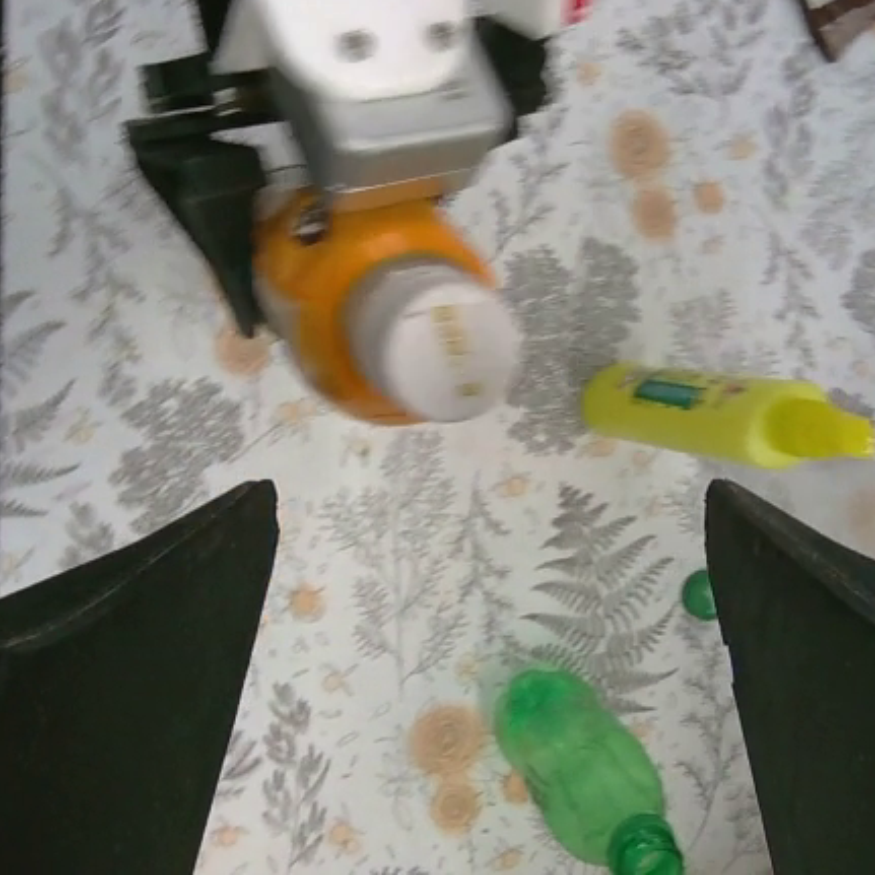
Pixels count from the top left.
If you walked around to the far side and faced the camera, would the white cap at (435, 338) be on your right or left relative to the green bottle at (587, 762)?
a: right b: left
a
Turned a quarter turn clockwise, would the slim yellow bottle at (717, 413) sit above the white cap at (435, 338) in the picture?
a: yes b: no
b
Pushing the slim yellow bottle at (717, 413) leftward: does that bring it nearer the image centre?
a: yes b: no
a
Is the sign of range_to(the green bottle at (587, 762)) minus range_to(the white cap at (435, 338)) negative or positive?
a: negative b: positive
b
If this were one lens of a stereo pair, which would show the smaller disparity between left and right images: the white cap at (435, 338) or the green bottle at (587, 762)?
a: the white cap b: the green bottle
b
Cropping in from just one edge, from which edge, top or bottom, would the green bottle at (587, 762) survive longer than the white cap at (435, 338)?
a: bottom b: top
b
